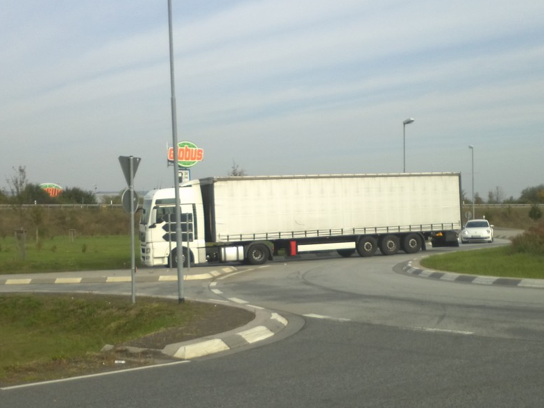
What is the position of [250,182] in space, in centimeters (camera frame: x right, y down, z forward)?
(-92, -91, 3250)

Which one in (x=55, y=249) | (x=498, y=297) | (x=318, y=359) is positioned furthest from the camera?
(x=55, y=249)

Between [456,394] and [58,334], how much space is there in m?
11.1

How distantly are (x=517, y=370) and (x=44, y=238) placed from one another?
47.6 meters

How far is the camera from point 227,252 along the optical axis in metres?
31.8

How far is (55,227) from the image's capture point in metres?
71.9

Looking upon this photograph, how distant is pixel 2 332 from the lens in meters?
17.0

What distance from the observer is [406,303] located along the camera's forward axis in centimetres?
1586

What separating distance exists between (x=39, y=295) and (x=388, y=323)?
1044cm

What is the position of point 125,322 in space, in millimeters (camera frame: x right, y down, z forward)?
(-3028, 2453, 15843)

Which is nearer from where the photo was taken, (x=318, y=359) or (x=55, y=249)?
(x=318, y=359)

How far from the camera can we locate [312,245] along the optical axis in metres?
33.7

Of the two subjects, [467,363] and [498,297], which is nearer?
[467,363]

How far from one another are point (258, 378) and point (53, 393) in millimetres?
2243

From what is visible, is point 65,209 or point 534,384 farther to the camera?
point 65,209

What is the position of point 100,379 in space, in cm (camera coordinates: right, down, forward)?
(-201, 207, 895)

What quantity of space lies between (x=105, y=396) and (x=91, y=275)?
19.2 metres

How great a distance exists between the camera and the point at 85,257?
35.4 meters

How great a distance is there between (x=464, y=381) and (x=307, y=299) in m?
9.85

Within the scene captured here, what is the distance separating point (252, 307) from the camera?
52.4 ft

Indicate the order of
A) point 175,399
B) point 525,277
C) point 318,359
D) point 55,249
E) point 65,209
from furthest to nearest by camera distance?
point 65,209 > point 55,249 > point 525,277 > point 318,359 > point 175,399

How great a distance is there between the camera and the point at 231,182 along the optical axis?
32127mm

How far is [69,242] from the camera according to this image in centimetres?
5326
